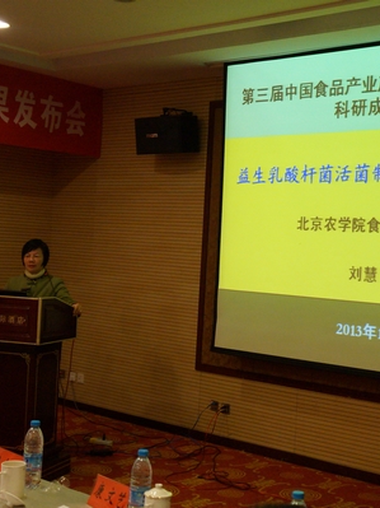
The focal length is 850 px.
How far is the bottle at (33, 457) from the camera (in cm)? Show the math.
Opposite edges: (34, 419), (32, 488)
Actual span ≈ 23.3 cm
Span in pixels = √((34 − 32)² + (488 − 419)²) = 69 px
Distance from the camera = focal length × actual span ÷ span in pixels = 850 × 23.3 ÷ 69 = 287.0 cm
